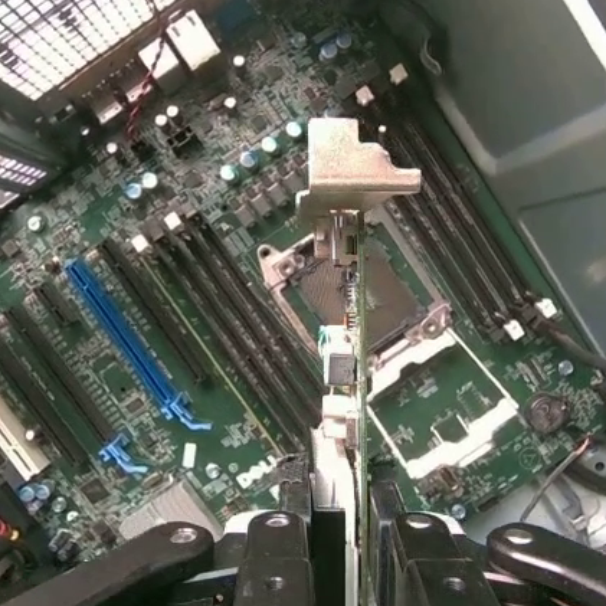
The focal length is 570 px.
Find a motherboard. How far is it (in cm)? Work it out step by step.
Pixel: (118, 344)
Edges: (17, 495), (476, 174)
Size in pixels = sqrt((476 - 17)^2 + (495 - 174)^2) = 560 px
True size ≈ 30.5 cm
Distance = focal length * true size / size in pixels = 570 * 30.5 / 560 = 31.0 cm
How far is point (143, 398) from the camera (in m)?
0.311
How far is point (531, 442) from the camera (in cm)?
31.9
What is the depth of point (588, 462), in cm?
33.5
